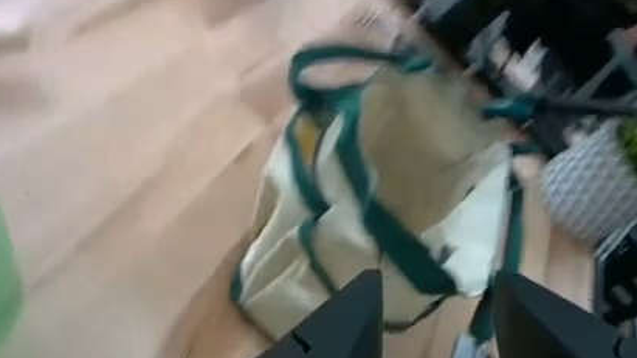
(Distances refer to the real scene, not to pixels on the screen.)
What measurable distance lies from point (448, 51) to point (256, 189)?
0.445m

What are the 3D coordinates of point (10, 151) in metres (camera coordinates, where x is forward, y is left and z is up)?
(0.329, 0.181, 0.016)

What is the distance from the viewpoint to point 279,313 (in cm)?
32.1

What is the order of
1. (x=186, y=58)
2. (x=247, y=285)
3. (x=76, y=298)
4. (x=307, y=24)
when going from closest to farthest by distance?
(x=76, y=298) → (x=247, y=285) → (x=186, y=58) → (x=307, y=24)

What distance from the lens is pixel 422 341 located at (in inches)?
16.63

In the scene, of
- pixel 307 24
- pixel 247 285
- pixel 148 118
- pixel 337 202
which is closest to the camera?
pixel 337 202

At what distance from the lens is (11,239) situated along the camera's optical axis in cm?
30.1

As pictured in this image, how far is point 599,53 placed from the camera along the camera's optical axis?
7.832 feet

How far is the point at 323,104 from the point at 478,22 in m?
0.516

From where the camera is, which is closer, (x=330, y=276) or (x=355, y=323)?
(x=355, y=323)

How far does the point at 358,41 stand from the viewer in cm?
61.2

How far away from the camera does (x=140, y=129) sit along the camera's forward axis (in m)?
0.385

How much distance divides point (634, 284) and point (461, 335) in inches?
23.66

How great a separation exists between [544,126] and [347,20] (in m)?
0.366

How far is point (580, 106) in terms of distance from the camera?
714 millimetres

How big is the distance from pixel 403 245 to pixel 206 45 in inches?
11.59

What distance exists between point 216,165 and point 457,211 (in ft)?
0.621

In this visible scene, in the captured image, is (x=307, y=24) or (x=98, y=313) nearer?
(x=98, y=313)

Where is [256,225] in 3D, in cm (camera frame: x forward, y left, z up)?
(37.1, 4.3, -3.4)

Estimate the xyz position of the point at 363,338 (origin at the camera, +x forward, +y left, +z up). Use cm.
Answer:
(7.4, -0.7, -2.4)

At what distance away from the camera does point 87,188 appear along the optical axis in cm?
34.1

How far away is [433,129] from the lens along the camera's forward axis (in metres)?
0.401

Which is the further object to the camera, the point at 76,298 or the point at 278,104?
the point at 278,104
